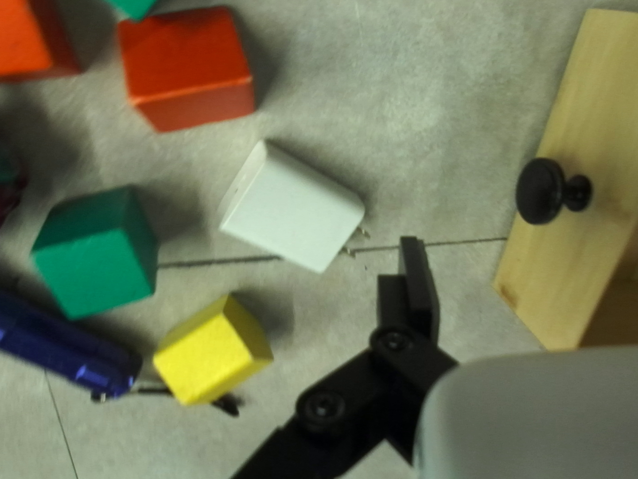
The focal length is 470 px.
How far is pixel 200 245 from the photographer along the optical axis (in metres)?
0.229

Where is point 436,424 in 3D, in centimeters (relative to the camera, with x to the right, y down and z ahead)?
(1.8, 2.9, 7.2)

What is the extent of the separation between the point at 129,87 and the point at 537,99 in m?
0.186

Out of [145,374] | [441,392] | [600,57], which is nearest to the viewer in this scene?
[441,392]

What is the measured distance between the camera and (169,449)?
11.48 inches

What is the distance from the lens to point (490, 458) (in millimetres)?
64

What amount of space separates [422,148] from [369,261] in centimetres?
6.7

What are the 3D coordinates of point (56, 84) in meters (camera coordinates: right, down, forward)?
(-0.096, -0.057, 0.183)

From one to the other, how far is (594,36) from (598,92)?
0.086ft

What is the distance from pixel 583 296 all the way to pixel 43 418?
0.907ft

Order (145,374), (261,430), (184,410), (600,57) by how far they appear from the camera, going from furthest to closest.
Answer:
(261,430) > (184,410) > (145,374) > (600,57)

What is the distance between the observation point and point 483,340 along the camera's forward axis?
311mm

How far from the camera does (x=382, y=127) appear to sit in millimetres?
219

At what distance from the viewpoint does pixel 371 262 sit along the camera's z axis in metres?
0.255

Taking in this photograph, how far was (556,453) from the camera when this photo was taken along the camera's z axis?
0.205 feet

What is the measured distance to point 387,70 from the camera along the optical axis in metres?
0.206

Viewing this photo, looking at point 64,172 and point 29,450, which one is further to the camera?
point 29,450

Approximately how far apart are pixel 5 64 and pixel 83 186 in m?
0.062

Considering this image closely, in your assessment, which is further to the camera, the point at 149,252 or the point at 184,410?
the point at 184,410

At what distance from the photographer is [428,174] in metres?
0.237

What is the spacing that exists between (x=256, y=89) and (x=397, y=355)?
0.138 m

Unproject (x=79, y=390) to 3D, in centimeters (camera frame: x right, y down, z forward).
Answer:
(-12.3, 7.8, 25.5)

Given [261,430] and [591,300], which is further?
[261,430]
